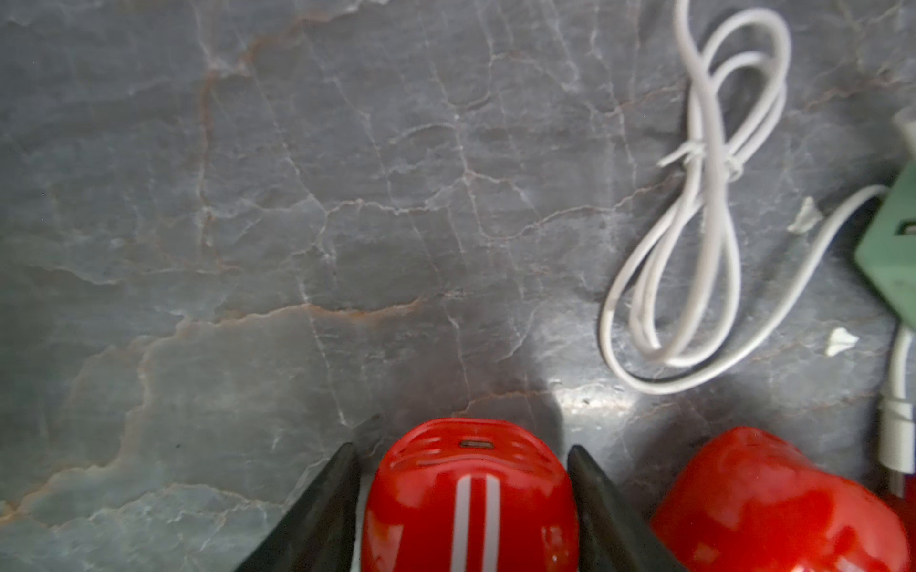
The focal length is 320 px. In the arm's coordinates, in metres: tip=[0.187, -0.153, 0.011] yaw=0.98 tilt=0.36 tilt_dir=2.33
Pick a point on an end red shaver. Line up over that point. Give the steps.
End red shaver: pixel (470, 505)
Spot straight below the gripper: (465, 463)
Error right in the image ~ -0.001 m
Error up in the image ~ 0.007 m (as if seen from straight overhead; perspective puts the point's pixel below the landing spot)
Image right, in the arm's axes = (cos(yaw), sin(yaw)) = (cos(0.98), sin(0.98)) = (0.557, 0.830)
Image up, in the arm's axes = (-sin(yaw), cos(yaw)) = (-0.830, 0.557)
Move = error right * image right + error up * image up = -0.001 * (0.557, 0.830) + 0.007 * (-0.830, 0.557) = (-0.006, 0.003) m
Goal = tip + move = (0.187, -0.153) + (-0.006, 0.003) = (0.181, -0.150) m
Length of the move = sqrt((-0.006)**2 + 0.003**2) = 0.007 m
Lined up before moving (within 0.02 m)? 0.007 < 0.02, so yes
